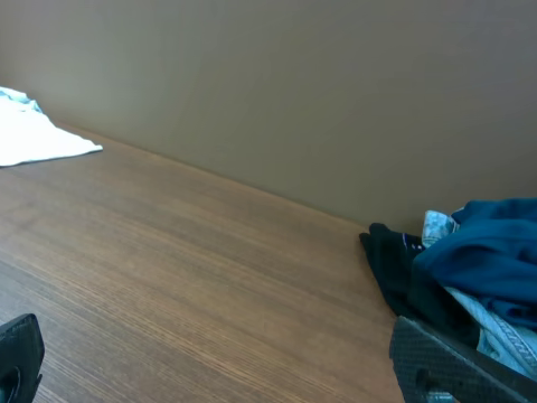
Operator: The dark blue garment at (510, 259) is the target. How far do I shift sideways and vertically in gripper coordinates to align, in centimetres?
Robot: right 26.9 centimetres, down 12.0 centimetres
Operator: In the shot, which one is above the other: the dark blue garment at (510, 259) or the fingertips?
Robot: the dark blue garment at (510, 259)
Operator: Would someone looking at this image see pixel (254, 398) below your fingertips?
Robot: yes
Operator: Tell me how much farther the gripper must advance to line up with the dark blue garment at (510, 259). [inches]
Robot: 8.5 inches
